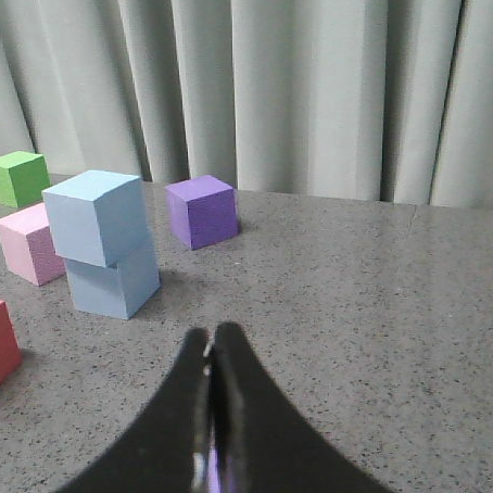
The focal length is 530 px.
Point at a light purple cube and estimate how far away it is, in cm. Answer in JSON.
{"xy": [201, 204], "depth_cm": 58.0}
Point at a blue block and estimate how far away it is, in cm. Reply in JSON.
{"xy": [96, 210], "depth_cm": 42.5}
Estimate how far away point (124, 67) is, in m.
0.786
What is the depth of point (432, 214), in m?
0.625
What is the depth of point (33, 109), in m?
0.877
